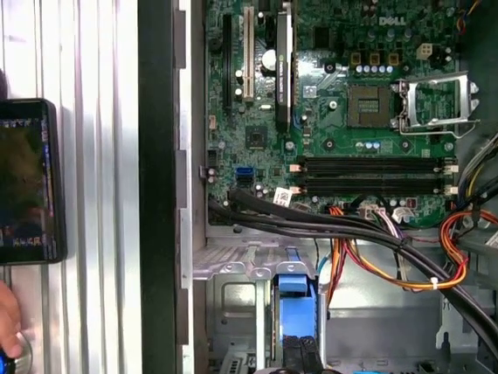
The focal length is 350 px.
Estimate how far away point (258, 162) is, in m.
0.339
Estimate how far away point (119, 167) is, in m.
0.356
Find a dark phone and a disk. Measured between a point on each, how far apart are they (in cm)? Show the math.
Dark phone: at (31, 180), depth ≈ 34.4 cm
Disk: at (292, 307), depth ≈ 20.2 cm
Offset across the image ≈ 27.2 cm
Depth offset = 34.4 − 20.2 = 14.2 cm
Distance = √(offset across the image² + depth offset²) = √(27.2² + 14.2²) = 30.7 cm
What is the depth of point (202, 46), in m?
0.323
